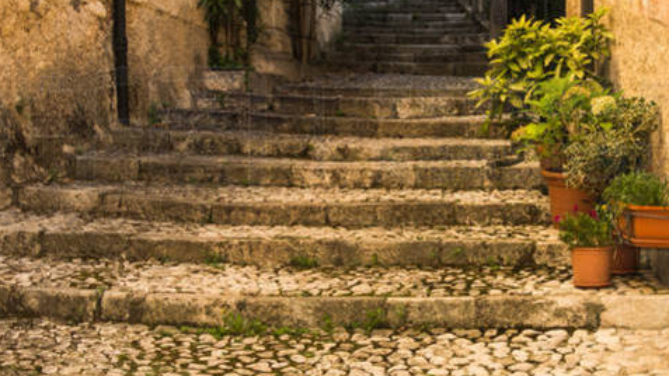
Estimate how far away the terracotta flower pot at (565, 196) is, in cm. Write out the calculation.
Edge pixels: (547, 196), (593, 196)
Real size ≈ 24.6 cm
Apparent size = 593 - 547 = 46 px
Focal length ≈ 960 px
Distance from the camera = focal length * real size / apparent size = 960 * 24.6 / 46 = 513.4 cm
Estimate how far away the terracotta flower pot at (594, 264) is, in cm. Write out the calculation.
Edge pixels: (591, 246), (591, 289)
Real size ≈ 20.0 cm
Apparent size = 289 - 246 = 43 px
Distance from the camera = focal length * real size / apparent size = 960 * 20.0 / 43 = 446.5 cm
